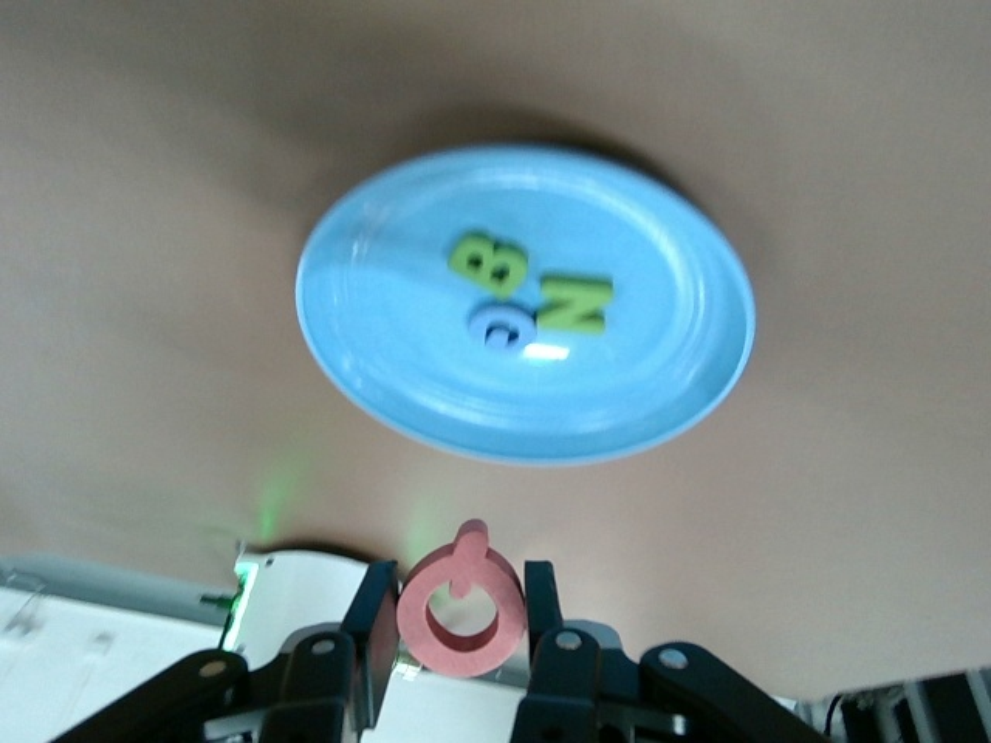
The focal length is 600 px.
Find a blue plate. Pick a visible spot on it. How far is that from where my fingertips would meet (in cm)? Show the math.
Where the fingertips would meet: at (459, 592), depth ≈ 16.4 cm
Blue plate: at (666, 293), depth ≈ 25.5 cm
Ahead = object depth - fingertip depth = 25.5 - 16.4 = 9.1 cm
Right of the fingertips ≈ 8.2 cm
Down from the fingertips ≈ -9.4 cm
Straight-line distance = √(ahead² + right² + down²) = √(9.1² + 8.2² + (-9.4)²) = 15.4 cm
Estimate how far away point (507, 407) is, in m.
0.329
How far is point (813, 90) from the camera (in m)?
0.190
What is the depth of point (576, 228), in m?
0.231
